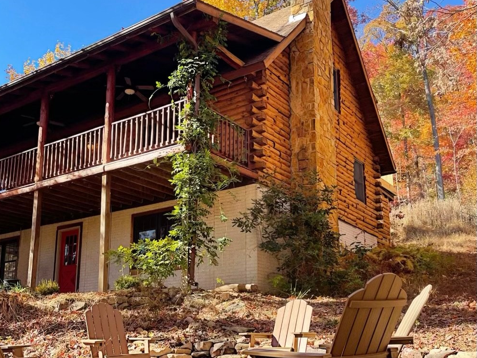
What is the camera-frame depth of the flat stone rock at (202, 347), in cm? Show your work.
Edge pixels: (193, 345), (213, 345)
Actual size parallel to the image plane: about 25.5 cm
Apparent size = 213 - 193 = 20 px
Focal length: about 600 px
Depth = focal length * actual size / apparent size = 600 * 25.5 / 20 = 765.0 cm
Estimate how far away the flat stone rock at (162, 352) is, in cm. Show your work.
Edge pixels: (149, 354), (171, 351)
Actual size parallel to the image plane: about 29.4 cm
Apparent size = sqrt((171 - 149)^2 + (354 - 351)^2) = 22 px
Depth = focal length * actual size / apparent size = 600 * 29.4 / 22 = 801.8 cm
